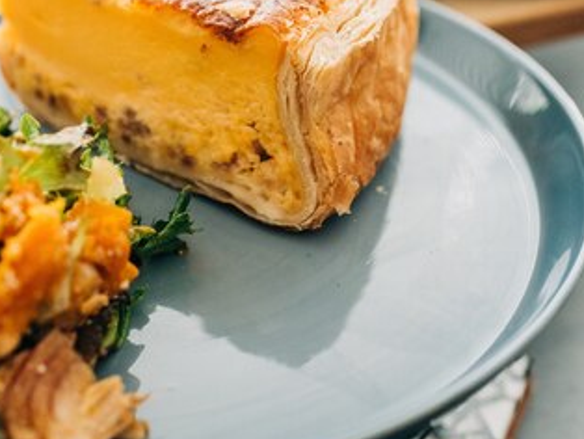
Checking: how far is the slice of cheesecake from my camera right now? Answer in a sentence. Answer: The scene depth at the slice of cheesecake is 45.3 centimetres.
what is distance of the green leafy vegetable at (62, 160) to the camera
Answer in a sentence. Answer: Relative to the camera, the green leafy vegetable at (62, 160) sits at a depth of 40.9 centimetres.
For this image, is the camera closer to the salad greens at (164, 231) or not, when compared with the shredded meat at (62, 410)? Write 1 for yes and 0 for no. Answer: 0
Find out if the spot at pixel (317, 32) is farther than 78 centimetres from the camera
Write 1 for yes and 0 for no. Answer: 0
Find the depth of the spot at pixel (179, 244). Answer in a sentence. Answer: The spot at pixel (179, 244) appears at a camera distance of 43.5 centimetres.
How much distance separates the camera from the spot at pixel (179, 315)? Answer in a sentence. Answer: The spot at pixel (179, 315) appears at a camera distance of 41.5 centimetres.
